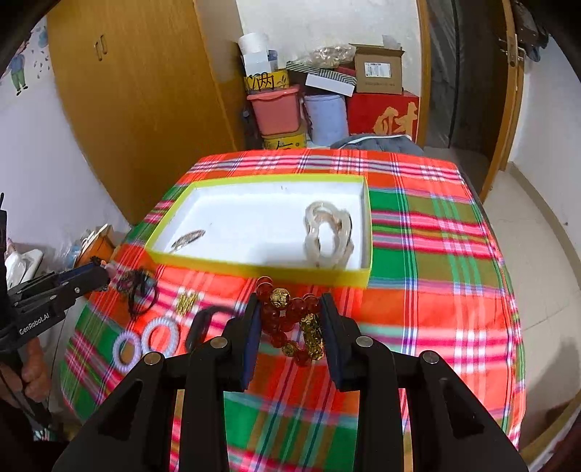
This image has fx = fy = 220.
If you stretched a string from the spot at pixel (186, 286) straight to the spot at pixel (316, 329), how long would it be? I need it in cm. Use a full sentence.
The straight-line distance between the spot at pixel (186, 286) and the spot at pixel (316, 329) is 18.9 cm.
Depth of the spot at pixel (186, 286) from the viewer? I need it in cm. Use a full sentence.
In this image, the depth of the spot at pixel (186, 286) is roughly 24.5 cm.
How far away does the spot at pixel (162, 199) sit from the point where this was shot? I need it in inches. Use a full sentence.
In this image, the depth of the spot at pixel (162, 199) is roughly 15.6 in.
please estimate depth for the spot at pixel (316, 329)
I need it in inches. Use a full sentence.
Looking through the camera, the spot at pixel (316, 329) is about 4.5 in away.
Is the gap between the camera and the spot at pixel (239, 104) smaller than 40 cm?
No
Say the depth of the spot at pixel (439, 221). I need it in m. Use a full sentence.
The spot at pixel (439, 221) lies at roughly 0.246 m from the camera.
